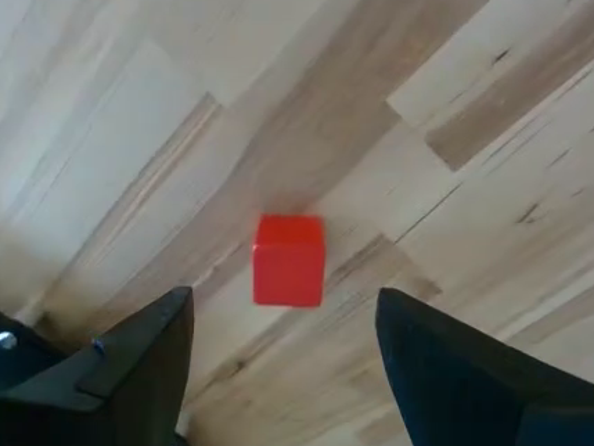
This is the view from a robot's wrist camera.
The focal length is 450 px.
Along the approach axis, how far is the red block ahead of the jaws? Tell me briefly.
Approximately 0.069 meters.
